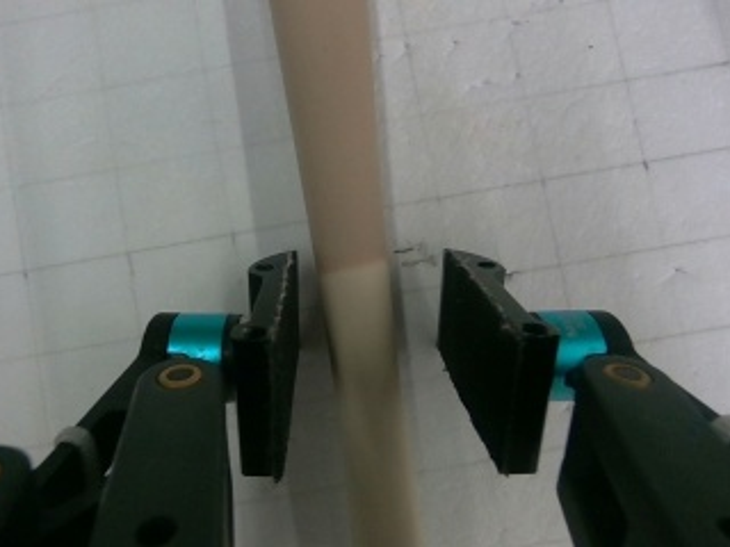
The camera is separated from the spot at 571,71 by 0.119 m.
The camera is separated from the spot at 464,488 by 0.110 m.
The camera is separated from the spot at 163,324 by 0.075 m.
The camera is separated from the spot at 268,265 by 0.089 m.
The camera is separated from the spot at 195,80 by 0.112 m.
